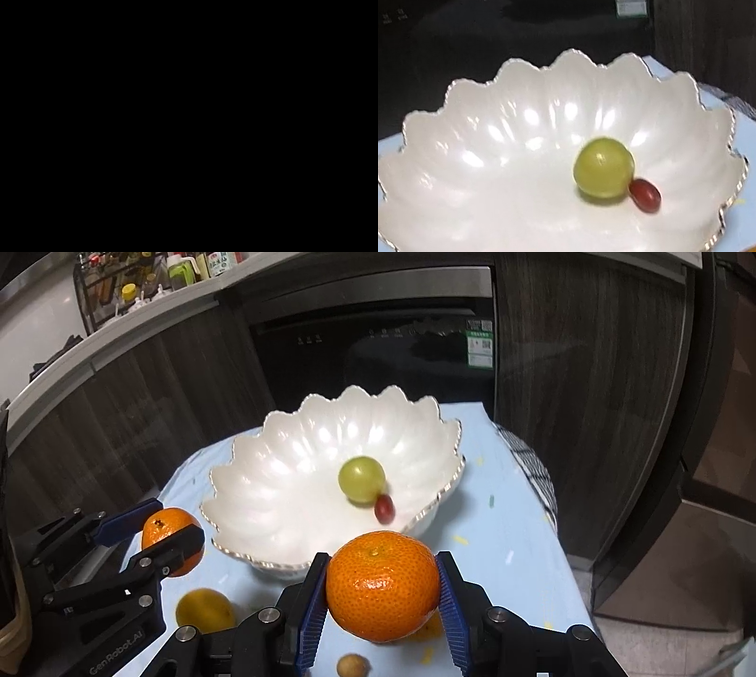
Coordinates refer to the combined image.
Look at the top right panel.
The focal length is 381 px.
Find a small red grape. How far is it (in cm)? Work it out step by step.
Position in the image: (645, 195)
Edge pixels: (631, 182), (659, 210)
Apparent size = √((659 - 631)² + (210 - 182)²) = 40 px
Physical size ≈ 3.1 cm
Depth = focal length · physical size / apparent size = 381 · 3.1 / 40 = 29.5 cm
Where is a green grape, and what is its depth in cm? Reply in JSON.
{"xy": [603, 167], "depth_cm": 28.3}
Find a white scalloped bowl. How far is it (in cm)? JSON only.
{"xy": [466, 179], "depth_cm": 34.8}
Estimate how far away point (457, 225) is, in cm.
31.2
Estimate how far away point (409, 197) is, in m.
0.30
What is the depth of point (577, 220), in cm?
29.7
